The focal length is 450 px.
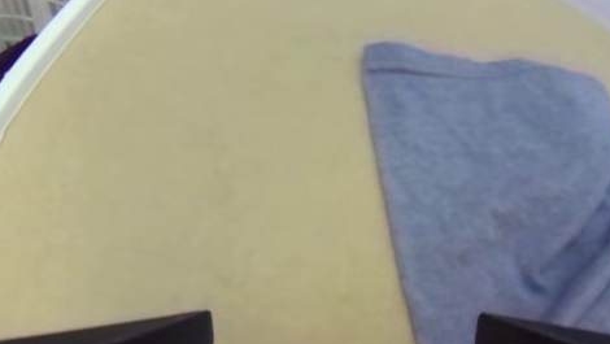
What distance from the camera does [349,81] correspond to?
11.34 inches

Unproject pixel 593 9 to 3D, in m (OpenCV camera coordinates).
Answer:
(0.370, -0.224, 0.471)

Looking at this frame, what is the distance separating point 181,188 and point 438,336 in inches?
6.26

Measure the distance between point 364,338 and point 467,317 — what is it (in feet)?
0.195

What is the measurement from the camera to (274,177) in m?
0.249

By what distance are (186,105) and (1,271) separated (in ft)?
0.483

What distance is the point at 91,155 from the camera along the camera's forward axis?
24.2cm

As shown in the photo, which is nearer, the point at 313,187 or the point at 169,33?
the point at 313,187

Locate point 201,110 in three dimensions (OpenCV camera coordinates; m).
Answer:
(-0.062, -0.037, 0.264)

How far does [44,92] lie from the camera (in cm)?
25.9

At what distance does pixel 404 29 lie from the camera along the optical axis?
0.319 metres

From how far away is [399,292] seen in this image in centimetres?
22.6

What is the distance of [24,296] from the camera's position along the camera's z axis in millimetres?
200

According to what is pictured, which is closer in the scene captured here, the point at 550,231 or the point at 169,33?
the point at 550,231

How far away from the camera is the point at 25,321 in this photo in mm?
194

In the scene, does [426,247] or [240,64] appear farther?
[240,64]

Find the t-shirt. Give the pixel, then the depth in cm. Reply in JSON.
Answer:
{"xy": [489, 177], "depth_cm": 26.4}
